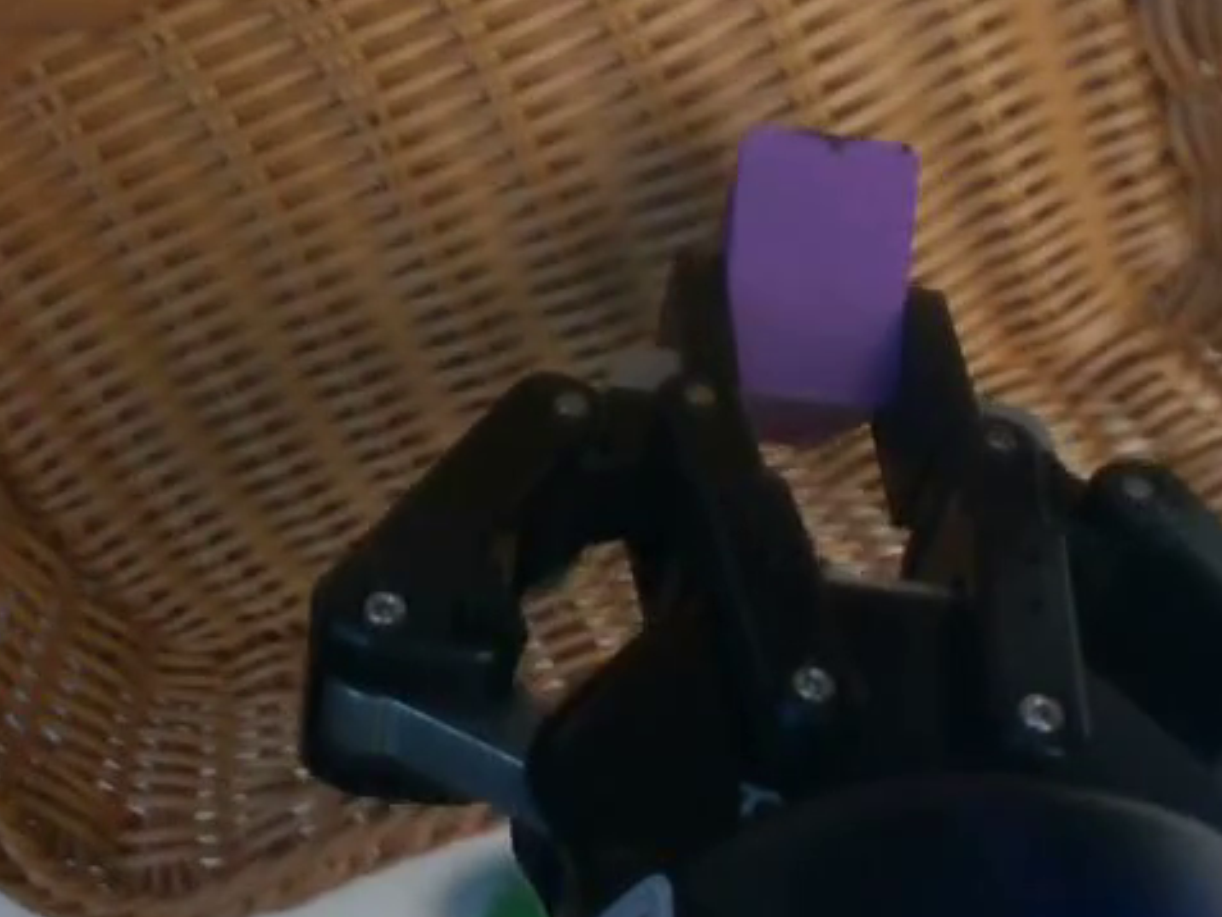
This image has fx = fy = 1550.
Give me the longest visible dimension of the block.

43 mm.

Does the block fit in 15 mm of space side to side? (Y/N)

N.

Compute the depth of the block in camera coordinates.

216 mm.

